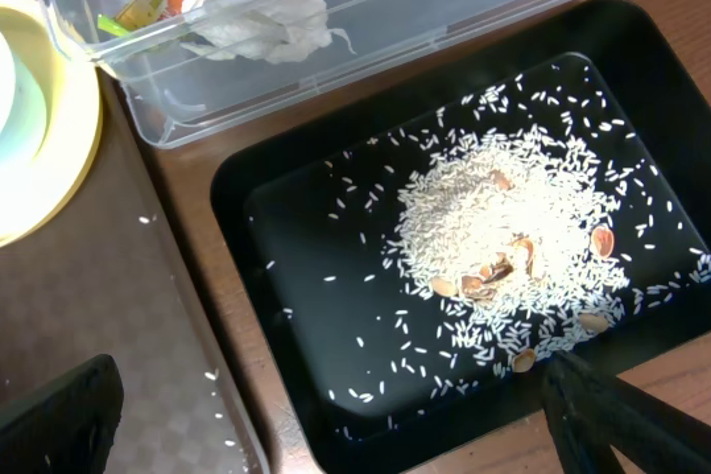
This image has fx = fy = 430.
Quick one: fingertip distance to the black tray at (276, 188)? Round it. Approximately 19 cm.
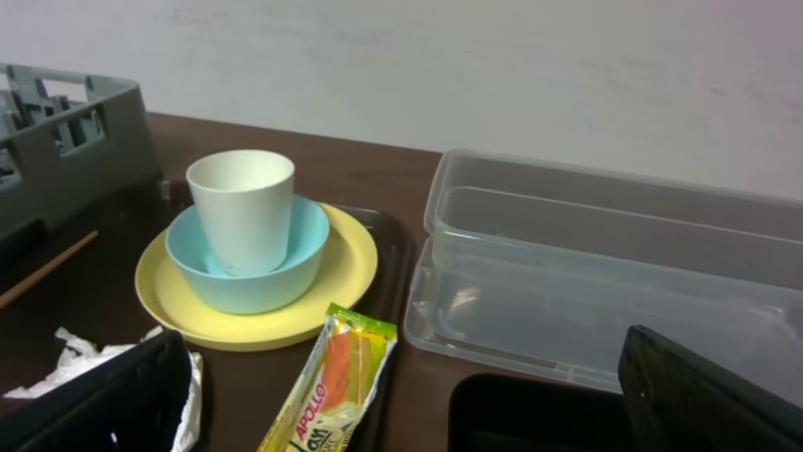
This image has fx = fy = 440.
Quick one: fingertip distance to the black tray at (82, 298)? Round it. Approximately 32 cm.
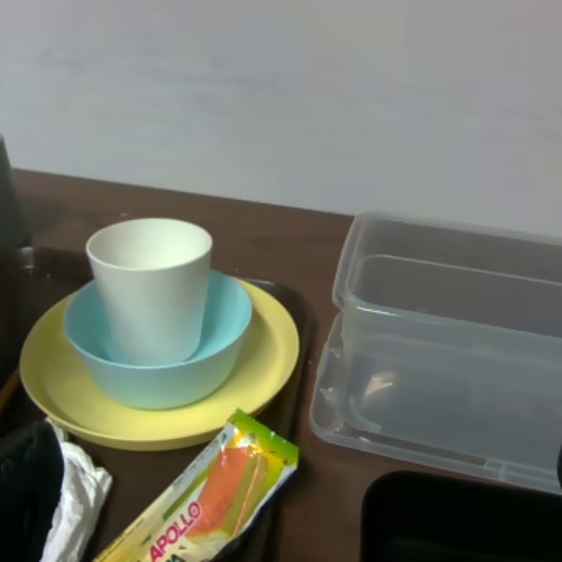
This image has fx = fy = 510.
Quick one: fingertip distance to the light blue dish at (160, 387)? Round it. Approximately 22 cm.
